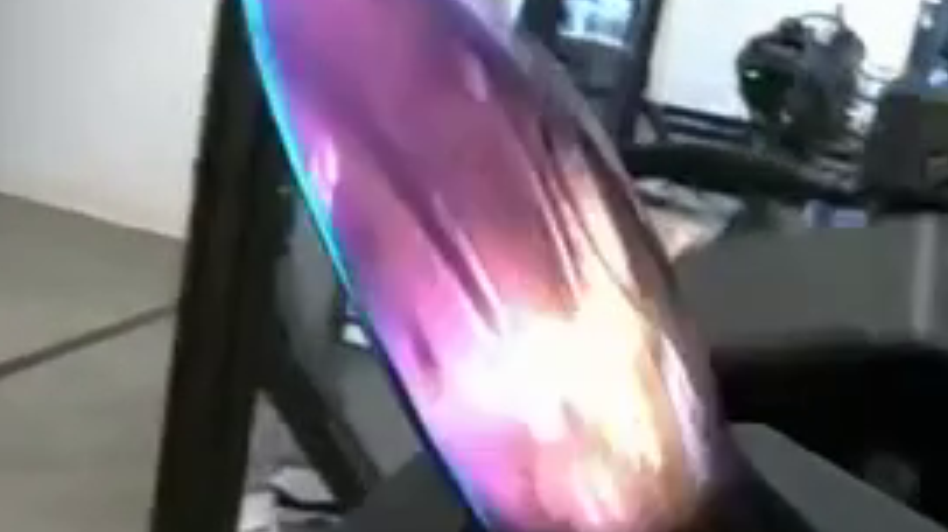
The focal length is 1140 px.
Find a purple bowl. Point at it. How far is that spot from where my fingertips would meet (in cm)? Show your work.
Where the fingertips would meet: pixel (631, 477), depth ≈ 10.9 cm
Purple bowl: pixel (460, 264), depth ≈ 8.4 cm
Forward = object depth − fingertip depth = 8.4 − 10.9 = -2.5 cm
Right of the fingertips ≈ -1.5 cm
Down from the fingertips ≈ -2.0 cm
Distance = √(forward² + right² + down²) = √((-2.5)² + (-1.5)² + (-2.0)²) = 3.5 cm
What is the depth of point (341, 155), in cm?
8.3
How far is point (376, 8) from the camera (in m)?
0.083
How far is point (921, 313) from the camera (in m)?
0.143
